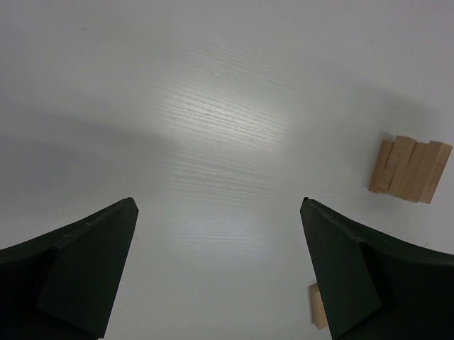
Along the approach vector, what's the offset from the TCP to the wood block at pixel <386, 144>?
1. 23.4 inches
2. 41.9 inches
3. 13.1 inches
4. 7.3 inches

4

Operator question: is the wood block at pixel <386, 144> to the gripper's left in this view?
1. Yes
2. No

2

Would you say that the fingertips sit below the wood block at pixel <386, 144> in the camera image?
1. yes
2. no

1

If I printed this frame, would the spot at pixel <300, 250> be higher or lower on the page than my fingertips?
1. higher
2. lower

2

